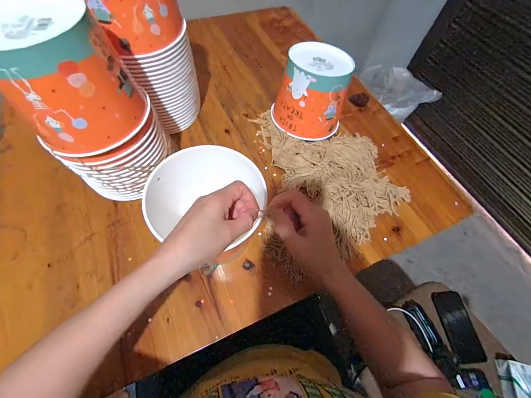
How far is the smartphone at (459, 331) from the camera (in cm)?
66.4
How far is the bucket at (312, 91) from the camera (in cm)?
52.5
